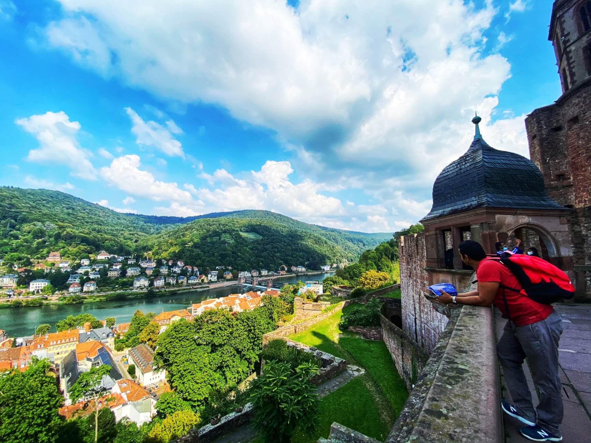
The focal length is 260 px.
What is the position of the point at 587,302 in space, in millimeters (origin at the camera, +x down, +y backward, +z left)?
(2029, -6438, -7304)

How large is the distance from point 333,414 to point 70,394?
696 inches

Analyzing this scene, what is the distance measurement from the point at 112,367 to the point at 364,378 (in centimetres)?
3655

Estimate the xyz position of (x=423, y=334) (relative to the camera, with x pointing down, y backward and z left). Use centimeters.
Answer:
(419, -952, -475)

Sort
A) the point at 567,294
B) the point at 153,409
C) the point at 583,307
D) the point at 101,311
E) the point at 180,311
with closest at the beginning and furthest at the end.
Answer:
the point at 567,294
the point at 583,307
the point at 153,409
the point at 180,311
the point at 101,311

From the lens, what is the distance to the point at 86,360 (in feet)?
109

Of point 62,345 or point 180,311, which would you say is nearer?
point 62,345

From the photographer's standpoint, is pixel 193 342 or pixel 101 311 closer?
pixel 193 342

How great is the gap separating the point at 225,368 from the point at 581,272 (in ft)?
65.6

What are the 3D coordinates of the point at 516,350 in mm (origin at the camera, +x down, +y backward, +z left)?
(1121, -2227, -1918)

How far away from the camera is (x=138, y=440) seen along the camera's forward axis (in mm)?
17016

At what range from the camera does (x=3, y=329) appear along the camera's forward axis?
50.1 m

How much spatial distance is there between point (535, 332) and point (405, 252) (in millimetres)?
10025

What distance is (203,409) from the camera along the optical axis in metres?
15.5

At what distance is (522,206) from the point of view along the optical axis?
20.9 ft

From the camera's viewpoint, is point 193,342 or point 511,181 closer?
point 511,181

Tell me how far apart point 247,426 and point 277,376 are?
405 cm

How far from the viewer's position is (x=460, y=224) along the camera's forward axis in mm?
7016

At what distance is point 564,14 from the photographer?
10.6m

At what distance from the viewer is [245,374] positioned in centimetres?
1909

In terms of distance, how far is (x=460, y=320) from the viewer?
2.68 metres

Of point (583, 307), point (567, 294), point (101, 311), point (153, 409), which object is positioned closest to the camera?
point (567, 294)

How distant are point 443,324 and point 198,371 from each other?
1688cm
